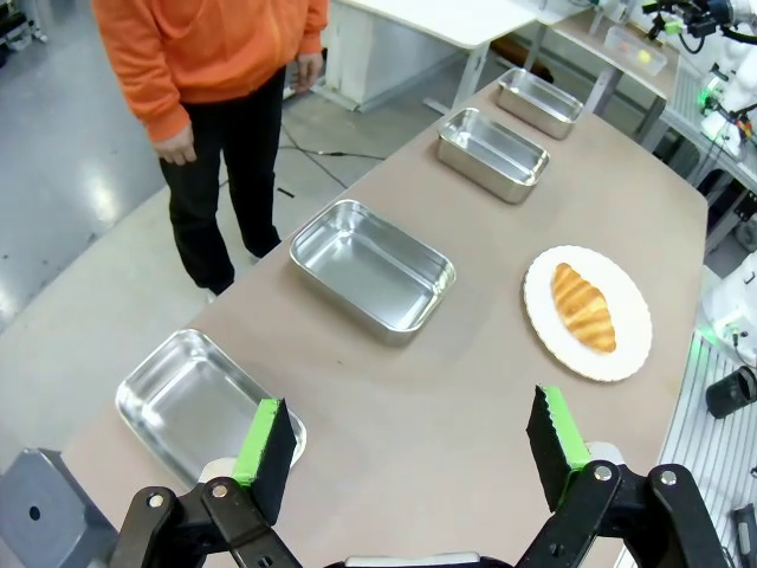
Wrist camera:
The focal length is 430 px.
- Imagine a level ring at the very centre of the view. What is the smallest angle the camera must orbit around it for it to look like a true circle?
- 34 degrees.
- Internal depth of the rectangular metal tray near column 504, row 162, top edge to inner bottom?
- 4.8 centimeters.
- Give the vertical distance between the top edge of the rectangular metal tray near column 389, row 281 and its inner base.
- 4.8 centimeters.
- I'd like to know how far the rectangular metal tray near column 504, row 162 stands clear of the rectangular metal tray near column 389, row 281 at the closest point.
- 19.8 centimeters.
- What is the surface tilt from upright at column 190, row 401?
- 87 degrees.
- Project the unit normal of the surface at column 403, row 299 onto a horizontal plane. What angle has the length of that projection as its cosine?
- 88 degrees.
